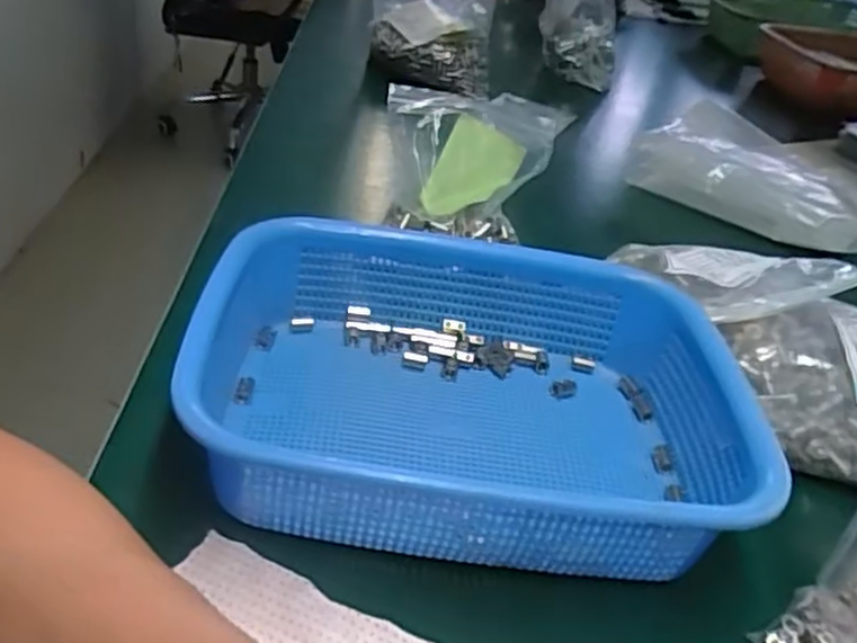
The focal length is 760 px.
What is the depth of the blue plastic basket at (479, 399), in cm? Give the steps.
Edges: (171, 370), (787, 459)
Physical size: about 33.8 cm
Size in the image = sqrt((787 - 171)^2 + (459 - 370)^2) = 622 px
Depth = focal length * physical size / size in the image = 760 * 33.8 / 622 = 41.3 cm
